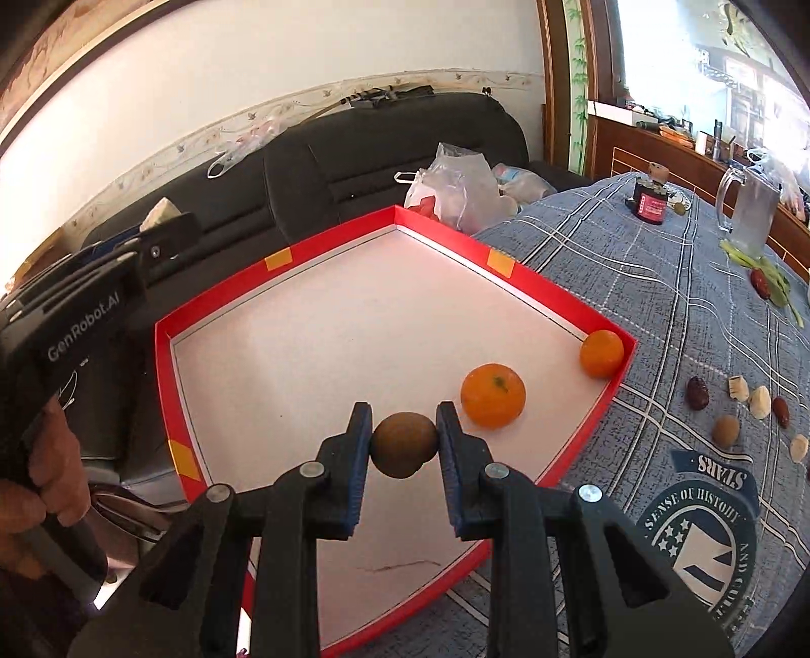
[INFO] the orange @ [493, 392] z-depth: 14.8 centimeters
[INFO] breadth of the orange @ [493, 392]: 3.3 centimeters
